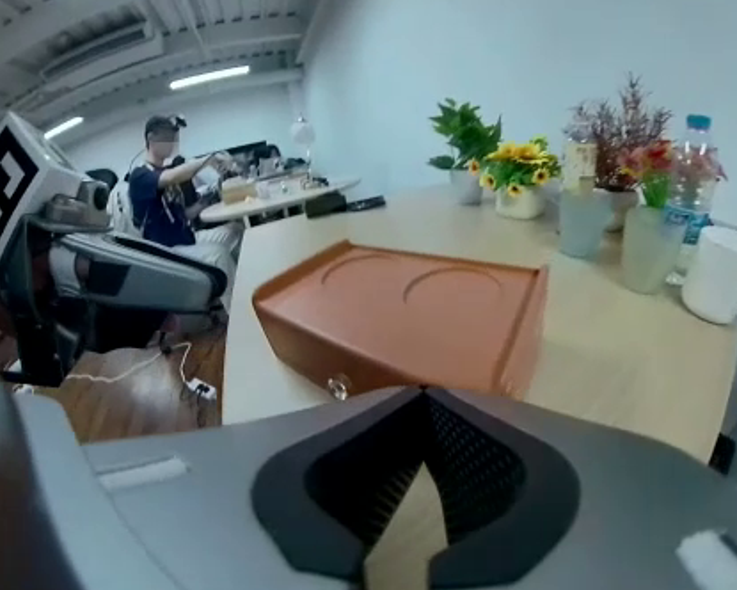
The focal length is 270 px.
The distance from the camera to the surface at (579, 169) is 314mm.
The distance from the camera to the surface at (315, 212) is 812mm.
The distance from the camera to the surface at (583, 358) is 191mm.
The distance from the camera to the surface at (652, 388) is 139mm.
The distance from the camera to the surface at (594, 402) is 155mm.
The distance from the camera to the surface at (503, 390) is 132mm.
